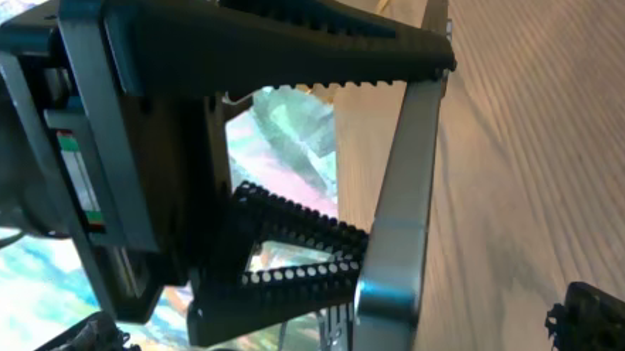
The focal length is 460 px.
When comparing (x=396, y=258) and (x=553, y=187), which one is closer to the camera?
(x=396, y=258)

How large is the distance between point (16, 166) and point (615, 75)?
0.291m

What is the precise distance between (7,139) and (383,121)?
1.559ft

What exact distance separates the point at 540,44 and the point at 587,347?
30.3 centimetres

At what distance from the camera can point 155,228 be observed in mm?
118

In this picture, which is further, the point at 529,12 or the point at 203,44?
the point at 529,12

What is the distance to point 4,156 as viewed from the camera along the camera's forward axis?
0.392 ft

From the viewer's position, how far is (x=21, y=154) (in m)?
0.119

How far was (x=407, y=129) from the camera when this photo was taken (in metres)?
0.093

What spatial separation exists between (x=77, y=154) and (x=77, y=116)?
11 mm

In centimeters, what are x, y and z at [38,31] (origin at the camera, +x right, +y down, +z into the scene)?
(-5.4, -2.8, 9.0)

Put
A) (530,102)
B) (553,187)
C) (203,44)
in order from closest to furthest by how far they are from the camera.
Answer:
(203,44) < (553,187) < (530,102)

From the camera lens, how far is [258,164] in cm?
93.7

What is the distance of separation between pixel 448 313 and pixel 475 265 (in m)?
0.042

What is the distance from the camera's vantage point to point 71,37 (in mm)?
87

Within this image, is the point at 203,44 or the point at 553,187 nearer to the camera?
the point at 203,44

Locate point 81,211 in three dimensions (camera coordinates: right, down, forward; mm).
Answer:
(-57, 9, 115)

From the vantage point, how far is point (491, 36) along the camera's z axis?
0.392 metres

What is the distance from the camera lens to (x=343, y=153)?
0.662m

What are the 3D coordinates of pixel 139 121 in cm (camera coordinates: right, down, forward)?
(-3.9, -1.2, 10.4)

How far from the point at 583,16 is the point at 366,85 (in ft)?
1.236

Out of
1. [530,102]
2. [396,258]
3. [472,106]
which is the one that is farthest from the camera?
[472,106]

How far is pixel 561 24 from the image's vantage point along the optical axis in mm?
312
